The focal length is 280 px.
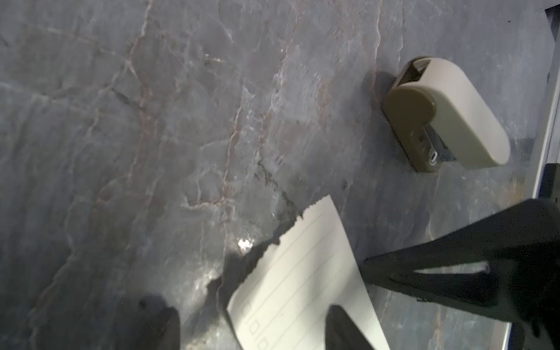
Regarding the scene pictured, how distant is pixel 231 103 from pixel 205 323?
0.08m

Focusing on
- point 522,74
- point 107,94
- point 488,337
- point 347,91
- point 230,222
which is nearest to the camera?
point 107,94

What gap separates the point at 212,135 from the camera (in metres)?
0.10

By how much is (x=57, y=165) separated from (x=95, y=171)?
1.0cm

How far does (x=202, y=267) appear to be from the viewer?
102 millimetres

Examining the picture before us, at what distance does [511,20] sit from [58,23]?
359mm

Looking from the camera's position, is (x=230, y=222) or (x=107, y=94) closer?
(x=107, y=94)

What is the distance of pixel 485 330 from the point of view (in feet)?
0.83

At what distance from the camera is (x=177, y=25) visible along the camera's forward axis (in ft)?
0.31

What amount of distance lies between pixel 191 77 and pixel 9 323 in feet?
0.29

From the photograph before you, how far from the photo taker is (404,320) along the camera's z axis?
18.2 centimetres

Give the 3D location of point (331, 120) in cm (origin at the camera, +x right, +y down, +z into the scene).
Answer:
(2.4, -2.5, 14.2)

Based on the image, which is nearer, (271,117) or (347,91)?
(271,117)

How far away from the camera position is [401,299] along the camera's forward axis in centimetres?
18.1

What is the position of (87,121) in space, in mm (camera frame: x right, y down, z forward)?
(-59, -15, 79)

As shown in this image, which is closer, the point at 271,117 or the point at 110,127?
the point at 110,127

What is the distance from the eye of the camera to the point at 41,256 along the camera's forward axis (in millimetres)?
72

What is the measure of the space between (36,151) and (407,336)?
8.25 inches

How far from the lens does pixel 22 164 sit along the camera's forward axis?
69mm

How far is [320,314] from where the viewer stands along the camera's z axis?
0.456 ft

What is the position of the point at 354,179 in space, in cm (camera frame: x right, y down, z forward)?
(3.8, 0.2, 15.3)

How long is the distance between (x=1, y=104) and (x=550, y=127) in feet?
1.57

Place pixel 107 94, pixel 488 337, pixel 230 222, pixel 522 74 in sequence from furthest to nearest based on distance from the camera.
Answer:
pixel 522 74
pixel 488 337
pixel 230 222
pixel 107 94
